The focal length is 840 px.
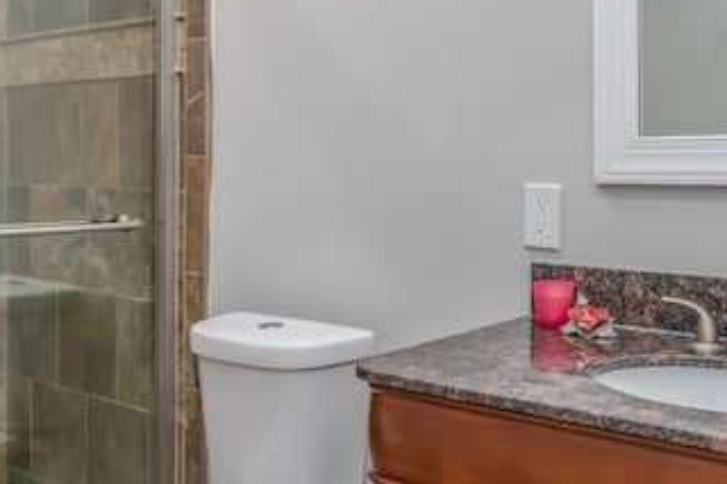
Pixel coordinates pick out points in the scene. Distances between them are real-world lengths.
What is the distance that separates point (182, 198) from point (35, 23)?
1.83ft

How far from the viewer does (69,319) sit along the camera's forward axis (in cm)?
230

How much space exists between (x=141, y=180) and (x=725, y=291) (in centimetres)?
149

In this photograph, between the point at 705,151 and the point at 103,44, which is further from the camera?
the point at 103,44

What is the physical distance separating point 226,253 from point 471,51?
861 mm

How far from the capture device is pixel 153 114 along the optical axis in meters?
2.22

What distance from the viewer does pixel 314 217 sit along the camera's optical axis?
1.95 m

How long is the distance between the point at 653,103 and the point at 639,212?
19 cm

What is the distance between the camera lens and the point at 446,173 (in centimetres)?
169

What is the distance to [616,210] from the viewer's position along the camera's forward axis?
56.7 inches

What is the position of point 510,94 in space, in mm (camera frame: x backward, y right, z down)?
(-1575, 281, -283)

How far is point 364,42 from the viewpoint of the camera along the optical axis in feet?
5.96

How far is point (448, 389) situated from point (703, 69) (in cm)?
70

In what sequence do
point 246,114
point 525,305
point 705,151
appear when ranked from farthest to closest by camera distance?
point 246,114 → point 525,305 → point 705,151

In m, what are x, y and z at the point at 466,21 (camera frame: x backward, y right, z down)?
(-1.63, 0.20, -0.44)

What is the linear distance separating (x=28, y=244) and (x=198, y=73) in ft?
1.94

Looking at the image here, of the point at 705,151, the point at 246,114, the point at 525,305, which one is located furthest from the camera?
the point at 246,114

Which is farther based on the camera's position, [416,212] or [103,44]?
[103,44]

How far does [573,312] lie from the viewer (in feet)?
4.60

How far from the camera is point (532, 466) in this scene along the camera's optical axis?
102cm

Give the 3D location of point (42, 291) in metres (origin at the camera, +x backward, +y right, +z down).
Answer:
(-2.28, -0.80, 0.12)

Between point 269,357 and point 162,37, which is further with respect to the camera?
point 162,37

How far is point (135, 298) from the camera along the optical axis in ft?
7.45
